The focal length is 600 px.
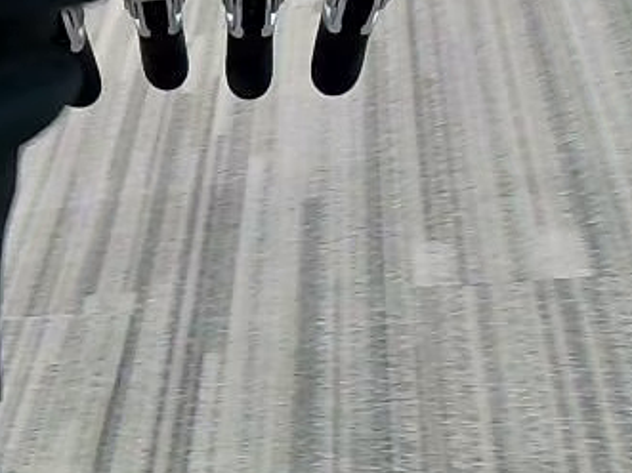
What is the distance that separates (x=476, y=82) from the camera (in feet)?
2.27

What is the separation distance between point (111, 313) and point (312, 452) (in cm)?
27.0

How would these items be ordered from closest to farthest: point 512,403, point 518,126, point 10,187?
point 10,187 < point 512,403 < point 518,126

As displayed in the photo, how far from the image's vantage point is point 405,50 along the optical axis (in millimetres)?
741

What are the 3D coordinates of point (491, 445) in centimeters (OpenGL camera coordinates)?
(13.2, -16.1, -51.2)

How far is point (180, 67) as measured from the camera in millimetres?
169

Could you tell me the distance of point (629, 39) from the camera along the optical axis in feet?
2.17

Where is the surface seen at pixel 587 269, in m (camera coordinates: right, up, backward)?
(0.223, -0.027, -0.562)

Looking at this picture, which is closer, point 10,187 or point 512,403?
point 10,187

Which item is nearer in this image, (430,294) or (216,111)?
(430,294)

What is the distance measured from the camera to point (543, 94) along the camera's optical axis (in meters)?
0.66

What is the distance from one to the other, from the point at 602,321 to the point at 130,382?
424mm

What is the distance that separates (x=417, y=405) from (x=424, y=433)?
2.3 centimetres

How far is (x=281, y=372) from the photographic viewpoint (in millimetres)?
569

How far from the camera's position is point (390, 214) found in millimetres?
632

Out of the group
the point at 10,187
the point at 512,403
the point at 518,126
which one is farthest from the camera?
the point at 518,126

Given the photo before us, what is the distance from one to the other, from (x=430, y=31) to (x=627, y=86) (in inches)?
8.55

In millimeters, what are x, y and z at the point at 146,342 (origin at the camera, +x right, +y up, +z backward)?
(-178, -112, -618)

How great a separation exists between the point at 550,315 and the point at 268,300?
24.6cm

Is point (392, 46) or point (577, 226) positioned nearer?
point (577, 226)

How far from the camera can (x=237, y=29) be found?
0.16m

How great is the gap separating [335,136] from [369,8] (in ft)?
1.76

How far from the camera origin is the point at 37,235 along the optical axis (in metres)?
0.74
